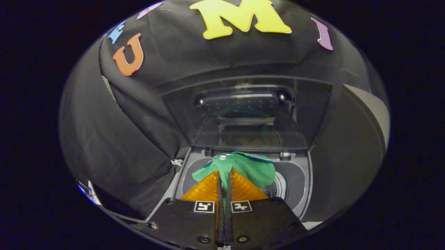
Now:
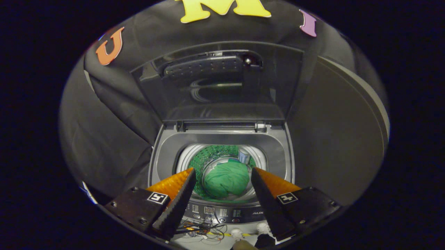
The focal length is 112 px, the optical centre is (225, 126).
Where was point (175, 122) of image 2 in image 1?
[203, 147]
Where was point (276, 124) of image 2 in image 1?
[299, 152]
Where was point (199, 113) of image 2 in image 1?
[228, 141]
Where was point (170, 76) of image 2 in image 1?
[205, 107]
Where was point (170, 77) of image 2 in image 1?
[204, 108]
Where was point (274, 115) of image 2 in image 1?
[299, 145]
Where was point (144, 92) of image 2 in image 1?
[174, 117]
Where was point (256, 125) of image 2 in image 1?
[282, 154]
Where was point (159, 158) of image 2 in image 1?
[185, 178]
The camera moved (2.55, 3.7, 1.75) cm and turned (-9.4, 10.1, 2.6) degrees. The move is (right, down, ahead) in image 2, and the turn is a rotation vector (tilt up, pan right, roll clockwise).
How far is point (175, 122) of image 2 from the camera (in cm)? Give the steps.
Same point in image 1: (203, 147)
Lens distortion: small
Without the rotation = (203, 147) rotated by (9.4, -10.1, -2.6) degrees = (183, 130)
Shift in x = 183 - 175 = 8 px, too small to triangulate
Estimated depth ~ 31.0 cm
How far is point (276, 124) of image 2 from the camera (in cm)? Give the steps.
Same point in image 1: (299, 152)
Lens distortion: too large to triangulate
Estimated depth ~ 28.3 cm
